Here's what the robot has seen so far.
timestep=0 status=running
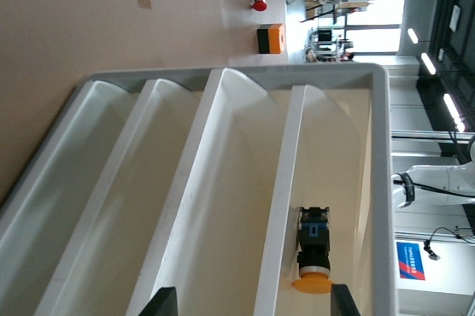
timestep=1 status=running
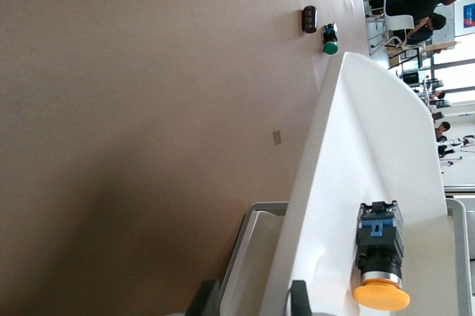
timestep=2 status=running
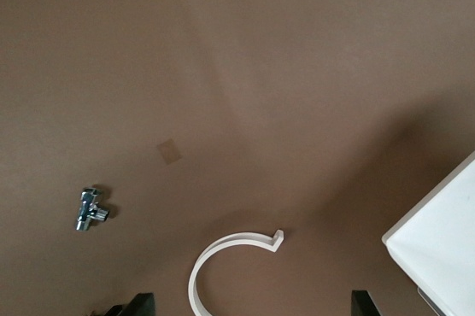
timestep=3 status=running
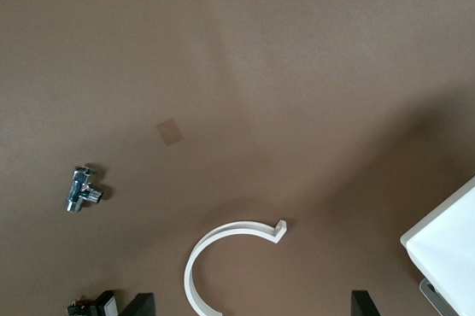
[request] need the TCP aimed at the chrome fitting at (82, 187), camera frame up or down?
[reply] up
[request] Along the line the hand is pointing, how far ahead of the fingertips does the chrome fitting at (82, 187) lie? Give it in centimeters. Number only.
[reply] 24.3
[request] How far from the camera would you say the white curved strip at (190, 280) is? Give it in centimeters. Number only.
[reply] 45.6
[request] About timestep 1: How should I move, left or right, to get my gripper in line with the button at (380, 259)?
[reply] right
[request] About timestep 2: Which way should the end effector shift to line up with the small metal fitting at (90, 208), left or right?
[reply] left
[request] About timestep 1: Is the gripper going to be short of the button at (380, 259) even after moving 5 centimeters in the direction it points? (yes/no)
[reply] yes
